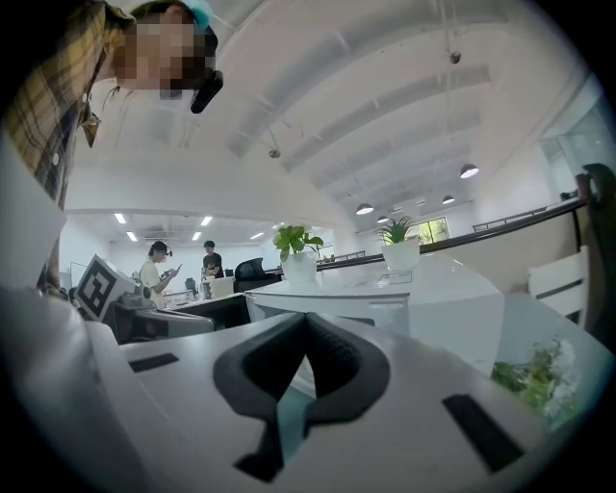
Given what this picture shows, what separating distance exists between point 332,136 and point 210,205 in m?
2.914

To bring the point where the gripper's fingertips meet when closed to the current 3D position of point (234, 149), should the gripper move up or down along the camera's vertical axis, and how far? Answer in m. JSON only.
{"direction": "up", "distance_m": 2.029}

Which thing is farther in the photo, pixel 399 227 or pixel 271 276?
pixel 271 276

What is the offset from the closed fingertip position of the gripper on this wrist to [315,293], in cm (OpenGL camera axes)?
(1.7, -2.1, -10.5)

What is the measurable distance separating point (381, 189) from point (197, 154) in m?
5.061

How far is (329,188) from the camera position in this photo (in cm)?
455.8

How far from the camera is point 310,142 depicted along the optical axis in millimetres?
2872

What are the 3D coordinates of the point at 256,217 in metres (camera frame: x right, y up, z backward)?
(-1.119, 0.582, -2.988)

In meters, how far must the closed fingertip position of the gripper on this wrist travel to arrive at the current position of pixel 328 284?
0.151

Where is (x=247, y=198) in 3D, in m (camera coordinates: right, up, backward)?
(-1.283, 0.959, -2.860)

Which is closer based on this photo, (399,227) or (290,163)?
(399,227)

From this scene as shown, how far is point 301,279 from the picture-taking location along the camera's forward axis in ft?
1.014

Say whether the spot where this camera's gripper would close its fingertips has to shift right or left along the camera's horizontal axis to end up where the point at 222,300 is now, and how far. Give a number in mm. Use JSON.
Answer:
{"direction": "left", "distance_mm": 185}

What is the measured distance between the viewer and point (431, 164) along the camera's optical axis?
10.067 ft

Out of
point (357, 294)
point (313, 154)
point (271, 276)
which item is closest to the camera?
point (357, 294)

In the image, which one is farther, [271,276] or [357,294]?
[271,276]

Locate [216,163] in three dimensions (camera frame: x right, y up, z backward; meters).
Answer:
(-1.831, 1.605, -2.366)

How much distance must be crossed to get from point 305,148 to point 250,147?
125.1cm

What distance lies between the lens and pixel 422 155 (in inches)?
114.11

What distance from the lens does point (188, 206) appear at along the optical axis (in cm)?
195.5

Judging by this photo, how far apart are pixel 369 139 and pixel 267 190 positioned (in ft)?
8.875

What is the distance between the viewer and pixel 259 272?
1.085m

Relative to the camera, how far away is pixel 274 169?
3.490 metres

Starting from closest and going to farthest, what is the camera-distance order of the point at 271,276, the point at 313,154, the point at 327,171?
1. the point at 271,276
2. the point at 313,154
3. the point at 327,171

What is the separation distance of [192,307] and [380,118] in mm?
3822

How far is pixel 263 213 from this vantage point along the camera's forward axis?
311.8 centimetres

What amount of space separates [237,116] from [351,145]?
8.421 feet
